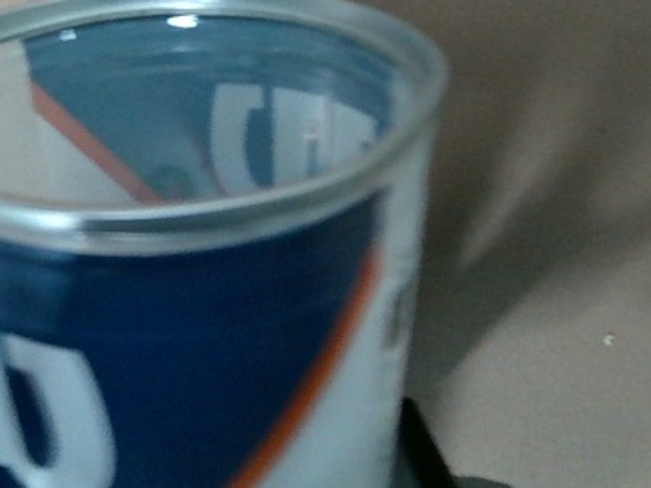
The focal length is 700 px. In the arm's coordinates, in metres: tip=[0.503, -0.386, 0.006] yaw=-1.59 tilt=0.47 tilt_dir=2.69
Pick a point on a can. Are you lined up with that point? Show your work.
Can: pixel (178, 314)
Going straight down, the gripper lands at: (211, 392)
Offset right in the image ≈ 0.014 m (measured parallel to the ground, though from here the point appears left of the landing spot)
Offset up in the image ≈ 0.081 m
Image right, in the arm's axes = (cos(yaw), sin(yaw)) = (cos(-1.59), sin(-1.59)) = (-0.019, -1.000)
Image up, in the arm's axes = (-sin(yaw), cos(yaw)) = (1.000, -0.019)
Move = offset right · image right + offset up · image up = 0.014 · (-0.019, -1.000) + 0.081 · (1.000, -0.019) = (0.081, -0.016) m
New position = tip + move = (0.503, -0.386) + (0.081, -0.016) = (0.584, -0.402) m
Length of the move = √(0.081² + (-0.016)²) = 0.083 m
Lined up (within 0.02 m)? 0.083 ≥ 0.02, so no
